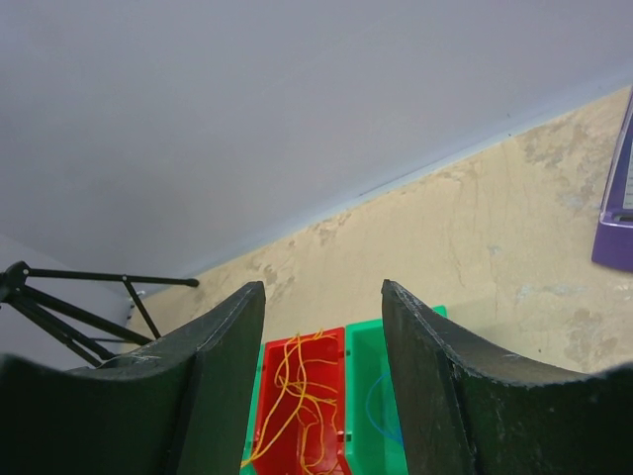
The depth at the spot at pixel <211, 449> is 8cm.
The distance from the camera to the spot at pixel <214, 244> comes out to 82cm.
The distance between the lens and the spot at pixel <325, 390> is 52cm.
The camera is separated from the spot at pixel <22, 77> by 54cm.
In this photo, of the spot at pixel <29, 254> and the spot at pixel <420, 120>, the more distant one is the spot at pixel <29, 254>.
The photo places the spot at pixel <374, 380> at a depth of 46cm.
